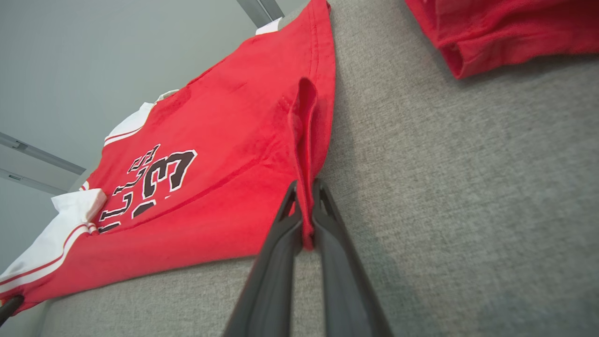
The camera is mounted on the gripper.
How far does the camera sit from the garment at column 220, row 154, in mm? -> 170 millimeters
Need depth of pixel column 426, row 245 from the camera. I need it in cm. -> 9.1 centimeters
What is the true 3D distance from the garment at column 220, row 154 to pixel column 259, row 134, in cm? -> 3.9 centimeters
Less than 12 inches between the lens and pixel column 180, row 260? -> yep
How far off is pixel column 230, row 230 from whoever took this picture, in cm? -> 13.2 centimeters
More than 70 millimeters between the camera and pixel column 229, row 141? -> yep
